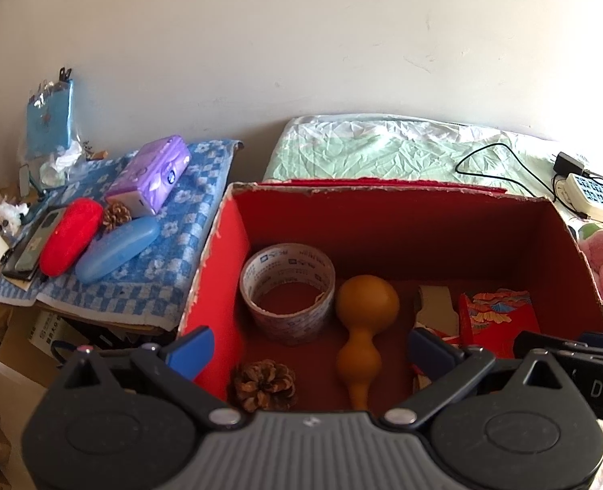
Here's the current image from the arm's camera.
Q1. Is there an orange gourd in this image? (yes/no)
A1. Yes

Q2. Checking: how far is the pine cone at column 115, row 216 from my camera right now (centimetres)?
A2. 40.8

